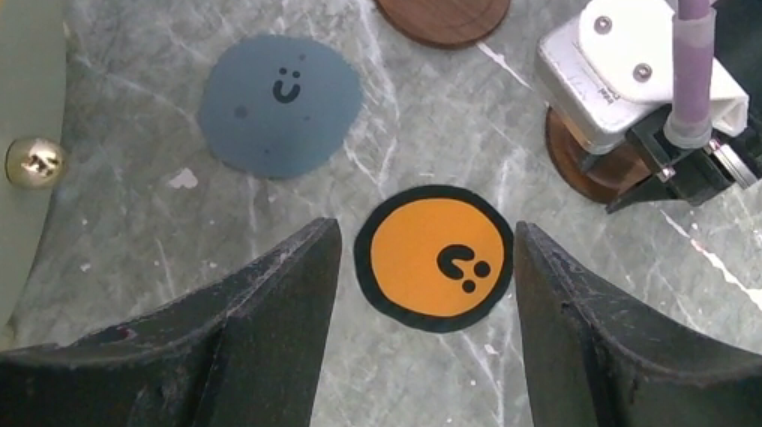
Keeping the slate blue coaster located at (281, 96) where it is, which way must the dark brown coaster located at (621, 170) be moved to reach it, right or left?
left
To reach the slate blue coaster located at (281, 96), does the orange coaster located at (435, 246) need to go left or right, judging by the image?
left
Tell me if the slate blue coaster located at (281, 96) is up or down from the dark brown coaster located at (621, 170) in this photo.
up
